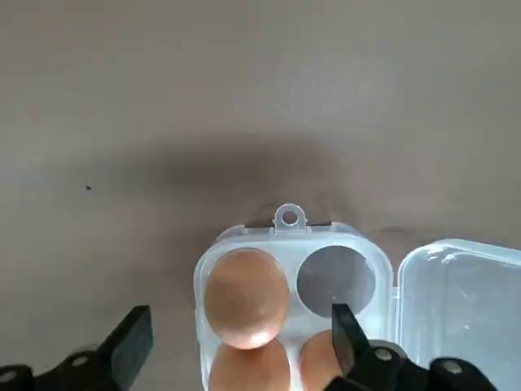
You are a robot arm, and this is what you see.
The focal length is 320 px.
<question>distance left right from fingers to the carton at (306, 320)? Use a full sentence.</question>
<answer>The left-right offset of the carton with respect to the end effector is 1.3 inches right.</answer>
